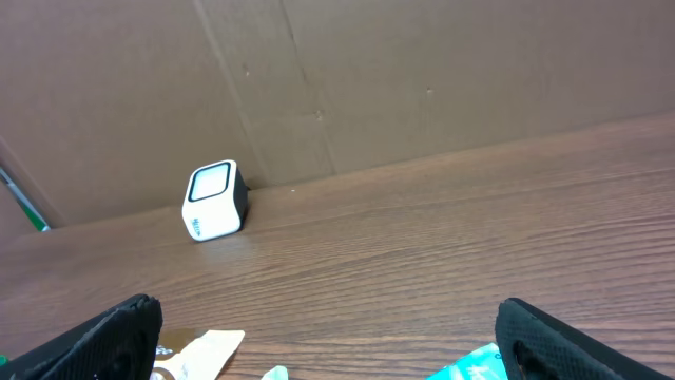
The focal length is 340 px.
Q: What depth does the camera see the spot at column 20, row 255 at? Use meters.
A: 0.765 meters
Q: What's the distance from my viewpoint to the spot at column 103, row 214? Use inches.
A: 33.3 inches
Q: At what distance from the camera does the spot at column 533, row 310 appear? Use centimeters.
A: 8.1 centimeters
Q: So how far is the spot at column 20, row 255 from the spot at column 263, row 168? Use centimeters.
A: 60.1 centimeters
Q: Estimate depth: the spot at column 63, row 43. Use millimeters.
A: 641 millimeters
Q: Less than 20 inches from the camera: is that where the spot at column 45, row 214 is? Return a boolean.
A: false
